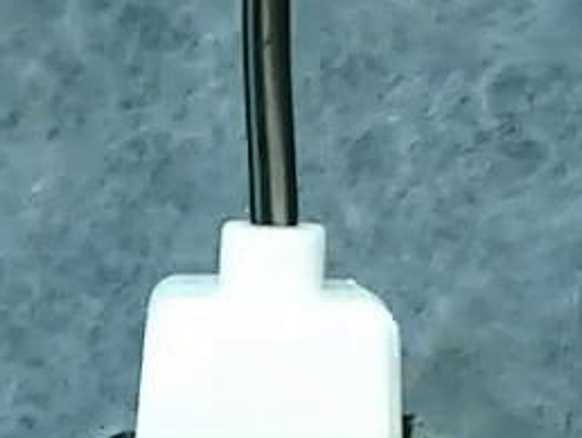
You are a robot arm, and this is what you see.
the white outlet socket near (269, 355) depth estimate (metres):
0.12
3D distance between the white outlet socket near (269, 355) and the spot at pixel (32, 434) (metres):
0.06
camera range to the spot at pixel (71, 384) (metres):
0.16
the spot at pixel (348, 199) depth value (metres):
0.15
the spot at pixel (131, 44)–the spot at pixel (86, 240) distance (metres):
0.03
